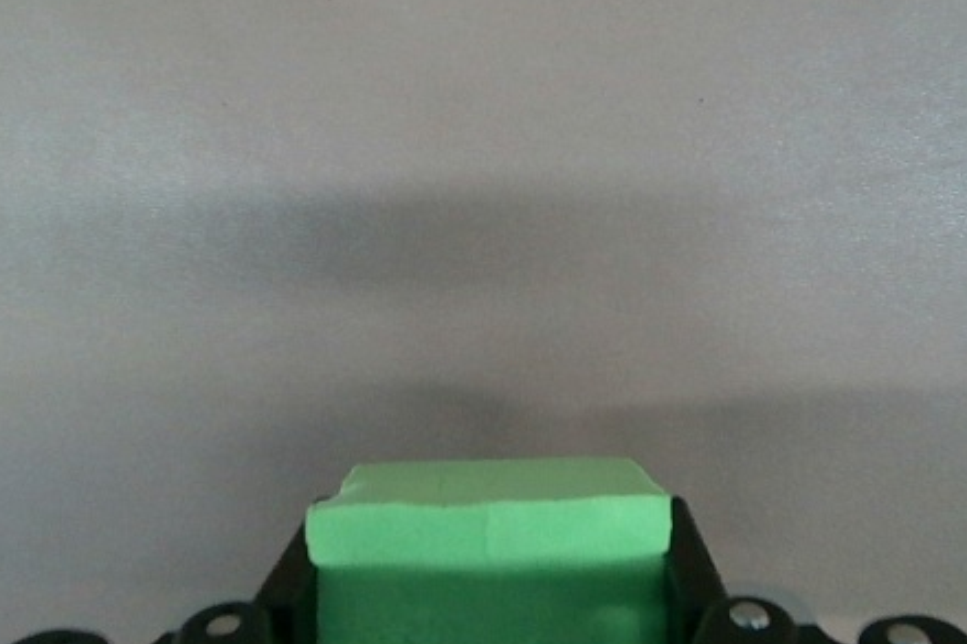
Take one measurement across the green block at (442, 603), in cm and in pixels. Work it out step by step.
Physical size ~ 5.2 cm
Endpoints: (319, 603), (664, 603)
Size in the image = 664 - 319 = 345 px
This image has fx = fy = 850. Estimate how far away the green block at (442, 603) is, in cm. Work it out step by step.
Distance = focal length * physical size / size in the image = 850 * 5.2 / 345 = 12.8 cm
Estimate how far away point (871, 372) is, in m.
0.246
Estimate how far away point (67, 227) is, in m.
0.278
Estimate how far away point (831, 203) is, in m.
0.247
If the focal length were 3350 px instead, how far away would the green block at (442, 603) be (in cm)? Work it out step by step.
Distance = focal length * physical size / size in the image = 3350 * 5.2 / 345 = 50.5 cm
